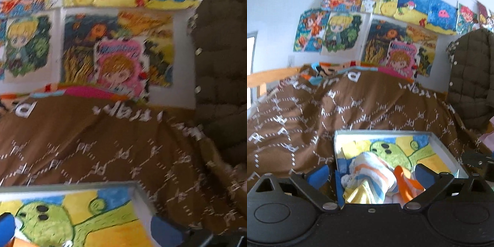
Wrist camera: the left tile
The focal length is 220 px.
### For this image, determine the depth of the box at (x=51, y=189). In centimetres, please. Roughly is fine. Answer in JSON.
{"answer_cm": 41}

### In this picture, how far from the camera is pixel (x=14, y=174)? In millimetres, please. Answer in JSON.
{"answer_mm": 433}

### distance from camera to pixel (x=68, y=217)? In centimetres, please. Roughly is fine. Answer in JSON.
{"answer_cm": 37}

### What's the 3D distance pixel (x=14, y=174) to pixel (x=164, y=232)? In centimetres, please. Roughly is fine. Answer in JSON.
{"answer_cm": 42}

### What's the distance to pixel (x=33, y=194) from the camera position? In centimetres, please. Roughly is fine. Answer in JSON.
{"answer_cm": 40}

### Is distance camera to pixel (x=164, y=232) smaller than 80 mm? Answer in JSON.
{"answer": false}

